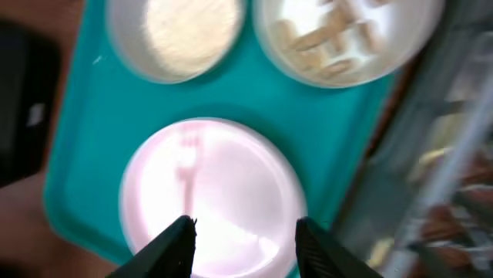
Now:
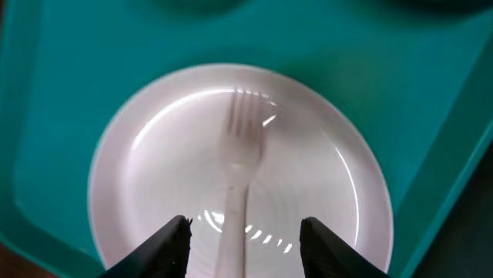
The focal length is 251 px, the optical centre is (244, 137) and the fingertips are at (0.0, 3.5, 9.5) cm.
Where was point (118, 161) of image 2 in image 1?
[136, 178]
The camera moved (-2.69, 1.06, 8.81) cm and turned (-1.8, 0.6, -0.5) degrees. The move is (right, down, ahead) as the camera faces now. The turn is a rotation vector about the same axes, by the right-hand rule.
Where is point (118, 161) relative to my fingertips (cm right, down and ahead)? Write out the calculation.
In image 1: (136, 178)
Lens distortion: small, but there's too little parallax to triangulate reliably
Estimated depth ~ 16.8 cm
Right of the camera = (x - centre x) * depth / focal length = (118 - 244) * 16.8 / 251 = -8.4 cm
Down from the camera = (y - centre y) * depth / focal length = (161 - 137) * 16.8 / 251 = 1.6 cm
From the fingertips = (right, down, depth) - fingertips = (-8.4, 1.6, 16.8) - (0.0, 3.5, 9.5) = (-8.4, -1.9, 7.3) cm
Between the fingers? no
